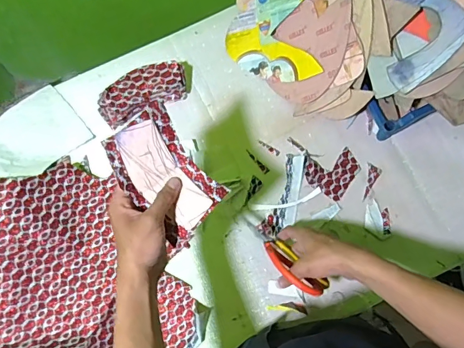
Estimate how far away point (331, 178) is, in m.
0.704
